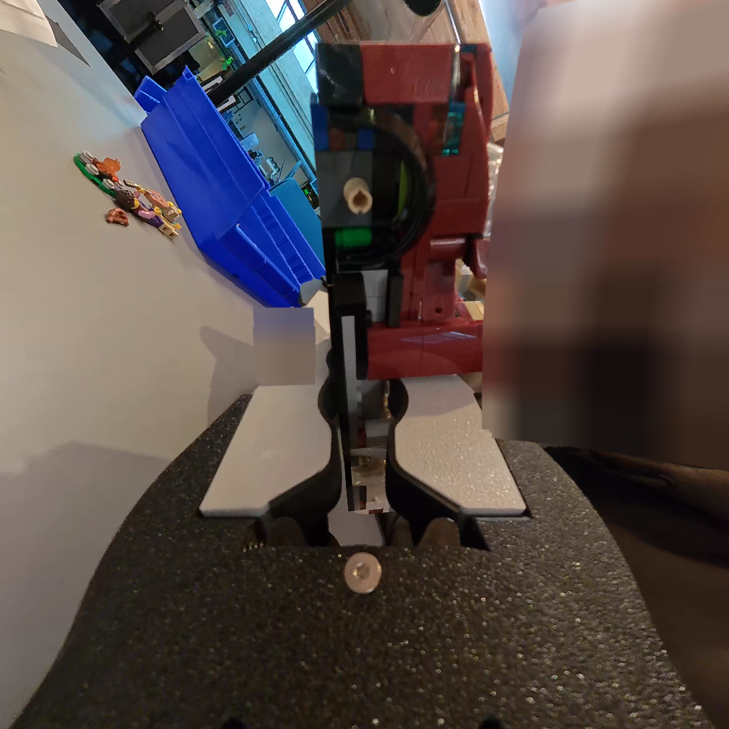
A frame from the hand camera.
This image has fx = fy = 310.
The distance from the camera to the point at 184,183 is 37.7 centimetres.
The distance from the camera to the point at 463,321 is 9.2 centimetres.
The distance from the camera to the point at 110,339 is 15.5 centimetres.
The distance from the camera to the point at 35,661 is 7.4 centimetres.
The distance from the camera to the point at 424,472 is 7.0 centimetres.
